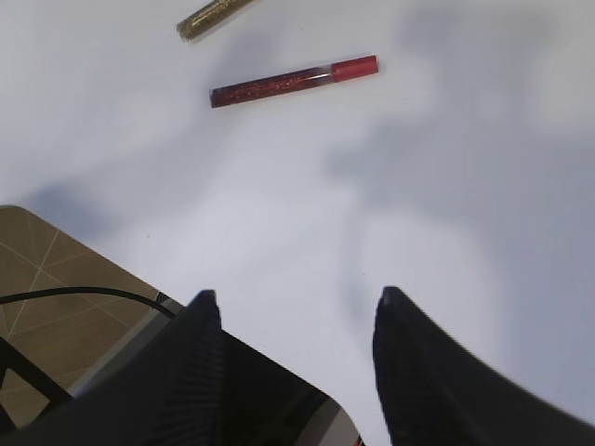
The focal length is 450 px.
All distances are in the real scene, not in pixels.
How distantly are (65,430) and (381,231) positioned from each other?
28.2cm

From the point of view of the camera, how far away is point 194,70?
374mm

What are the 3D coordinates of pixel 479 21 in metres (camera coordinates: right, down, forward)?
(0.126, -0.129, 0.322)

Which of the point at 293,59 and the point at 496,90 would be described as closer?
the point at 496,90

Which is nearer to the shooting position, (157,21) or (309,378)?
(309,378)

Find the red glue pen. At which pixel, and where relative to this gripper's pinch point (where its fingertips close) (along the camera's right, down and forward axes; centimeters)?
(293, 81), offset (-0.3, -11.9, 22.3)

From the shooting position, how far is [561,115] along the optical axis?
30.5 centimetres

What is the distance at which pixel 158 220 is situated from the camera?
373 millimetres

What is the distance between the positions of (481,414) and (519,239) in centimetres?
27.0

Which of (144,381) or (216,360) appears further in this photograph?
(216,360)

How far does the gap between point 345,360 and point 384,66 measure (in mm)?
216

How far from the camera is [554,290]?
11.83 inches

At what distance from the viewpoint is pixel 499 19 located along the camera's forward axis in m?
0.32

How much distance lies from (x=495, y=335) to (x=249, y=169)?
0.692 feet

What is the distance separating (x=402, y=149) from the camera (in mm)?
329

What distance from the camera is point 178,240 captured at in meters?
0.37

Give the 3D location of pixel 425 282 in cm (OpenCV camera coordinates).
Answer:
(8.8, 5.3, 32.0)

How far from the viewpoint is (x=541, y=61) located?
0.31 m
